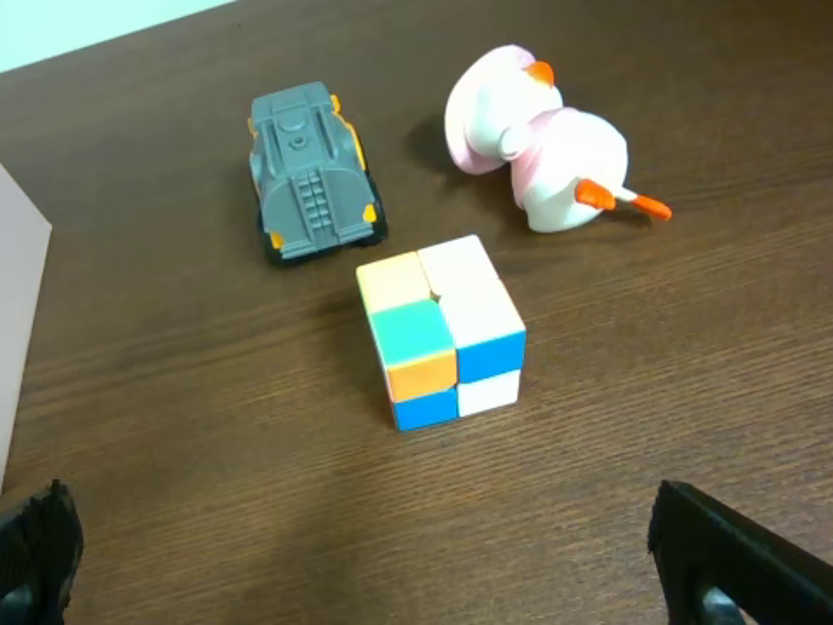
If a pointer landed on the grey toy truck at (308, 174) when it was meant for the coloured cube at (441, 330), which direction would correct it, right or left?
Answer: right
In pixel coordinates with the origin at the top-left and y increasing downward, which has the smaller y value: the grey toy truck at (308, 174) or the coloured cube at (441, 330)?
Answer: the grey toy truck
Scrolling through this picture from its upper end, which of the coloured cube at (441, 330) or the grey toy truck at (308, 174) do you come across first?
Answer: the grey toy truck
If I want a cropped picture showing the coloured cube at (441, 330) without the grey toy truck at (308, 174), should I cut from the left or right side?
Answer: left
